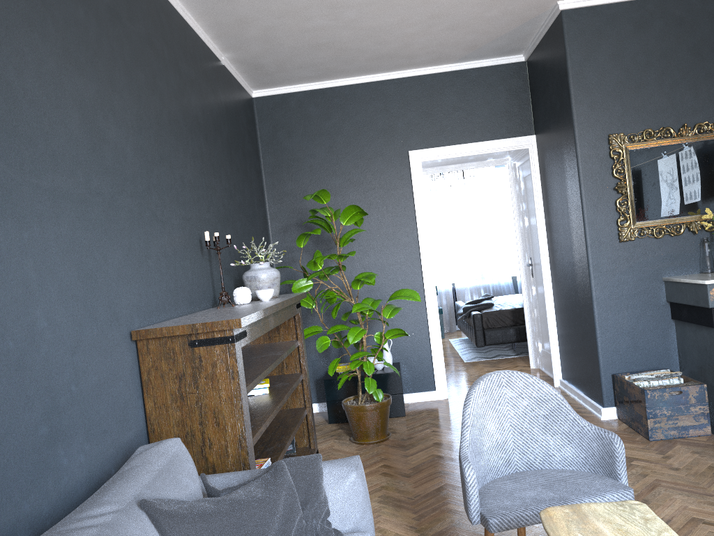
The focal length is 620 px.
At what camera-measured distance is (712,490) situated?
309cm

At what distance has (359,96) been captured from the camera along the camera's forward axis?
5.63m

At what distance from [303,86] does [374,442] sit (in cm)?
322

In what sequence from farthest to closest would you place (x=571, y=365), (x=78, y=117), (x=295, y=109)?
(x=295, y=109) > (x=571, y=365) > (x=78, y=117)

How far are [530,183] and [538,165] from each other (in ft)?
1.68

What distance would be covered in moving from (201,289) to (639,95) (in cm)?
332

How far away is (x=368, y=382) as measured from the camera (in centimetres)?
443

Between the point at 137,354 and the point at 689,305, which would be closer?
the point at 137,354

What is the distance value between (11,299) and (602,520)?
1.78 meters

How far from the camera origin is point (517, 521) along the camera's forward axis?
2.15m

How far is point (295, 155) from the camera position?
224 inches

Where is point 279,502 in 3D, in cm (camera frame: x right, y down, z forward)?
(-23, 67, 185)

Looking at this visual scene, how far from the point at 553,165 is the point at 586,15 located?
3.75 ft

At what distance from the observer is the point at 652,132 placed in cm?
436

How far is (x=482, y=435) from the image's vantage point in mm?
2480

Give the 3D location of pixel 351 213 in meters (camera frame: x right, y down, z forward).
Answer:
(-0.04, -0.47, 4.49)

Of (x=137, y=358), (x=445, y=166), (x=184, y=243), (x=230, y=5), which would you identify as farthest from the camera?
(x=445, y=166)

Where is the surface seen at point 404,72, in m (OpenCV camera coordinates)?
(0.43, -1.85, 5.59)

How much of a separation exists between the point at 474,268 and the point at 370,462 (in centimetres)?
641

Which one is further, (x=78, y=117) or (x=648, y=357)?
(x=648, y=357)

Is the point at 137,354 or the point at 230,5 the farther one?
the point at 230,5

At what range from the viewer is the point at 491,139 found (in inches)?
220

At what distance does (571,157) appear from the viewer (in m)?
4.57
